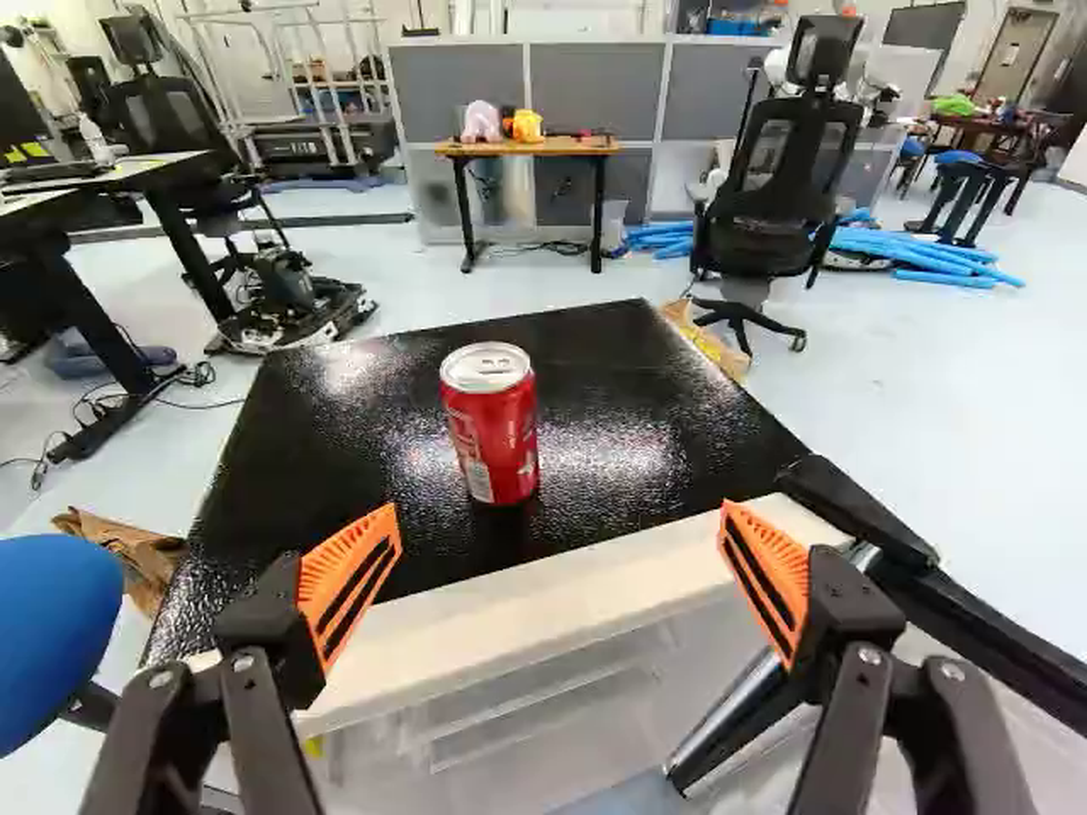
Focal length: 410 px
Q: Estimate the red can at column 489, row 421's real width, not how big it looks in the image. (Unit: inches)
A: About 2.1 inches.
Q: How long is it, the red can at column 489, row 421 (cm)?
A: About 11.3 centimeters.
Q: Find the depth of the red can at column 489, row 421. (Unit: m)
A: About 0.242 meters.
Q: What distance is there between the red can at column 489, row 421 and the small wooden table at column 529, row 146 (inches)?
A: About 98.1 inches.
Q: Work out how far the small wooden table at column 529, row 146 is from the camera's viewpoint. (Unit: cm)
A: About 221.6 centimeters.
